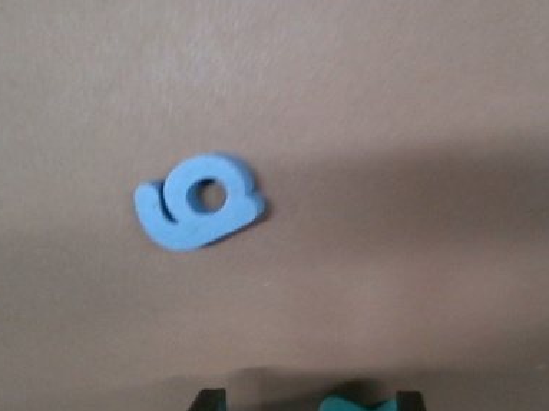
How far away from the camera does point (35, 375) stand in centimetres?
18.9

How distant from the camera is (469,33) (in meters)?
0.148

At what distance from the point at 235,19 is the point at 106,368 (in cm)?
11.5

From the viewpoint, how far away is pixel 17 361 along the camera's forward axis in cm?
18.9

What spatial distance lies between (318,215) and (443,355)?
5.7 centimetres

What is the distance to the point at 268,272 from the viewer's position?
16.9cm

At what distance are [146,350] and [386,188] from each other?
3.58 inches

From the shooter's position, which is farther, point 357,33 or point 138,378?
point 138,378

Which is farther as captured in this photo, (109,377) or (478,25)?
(109,377)

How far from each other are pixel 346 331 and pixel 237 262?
1.54 inches

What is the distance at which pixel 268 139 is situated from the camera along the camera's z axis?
0.163 meters

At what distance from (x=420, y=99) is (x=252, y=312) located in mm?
81

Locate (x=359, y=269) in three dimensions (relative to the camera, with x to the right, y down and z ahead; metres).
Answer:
(0.025, 0.019, 0.164)

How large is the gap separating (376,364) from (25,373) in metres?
0.113

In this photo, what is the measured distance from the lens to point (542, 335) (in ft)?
0.512

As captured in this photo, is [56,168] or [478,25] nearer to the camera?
[478,25]

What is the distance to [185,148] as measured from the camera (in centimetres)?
16.8

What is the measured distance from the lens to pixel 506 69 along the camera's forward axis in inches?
5.80

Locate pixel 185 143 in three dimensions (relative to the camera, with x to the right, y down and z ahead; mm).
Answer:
(-25, -18, 167)

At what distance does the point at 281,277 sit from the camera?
0.553 ft

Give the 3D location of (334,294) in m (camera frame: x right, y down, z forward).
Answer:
(0.018, 0.027, 0.166)
